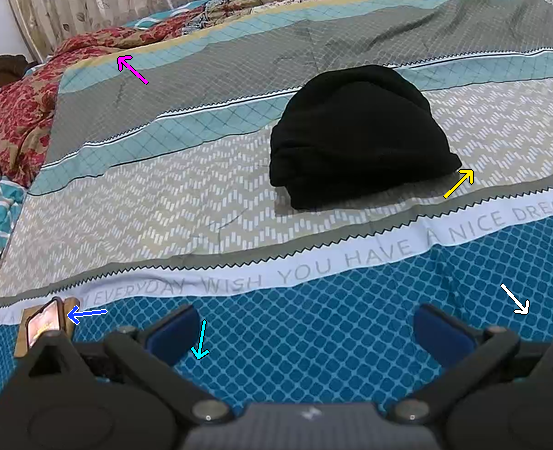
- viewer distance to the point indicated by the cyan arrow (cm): 27.5
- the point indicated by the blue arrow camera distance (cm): 34.4
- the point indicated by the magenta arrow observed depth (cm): 72.9
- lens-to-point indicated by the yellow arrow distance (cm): 33.0
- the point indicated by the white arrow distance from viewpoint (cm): 20.7
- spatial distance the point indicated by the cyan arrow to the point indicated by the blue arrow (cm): 19.5
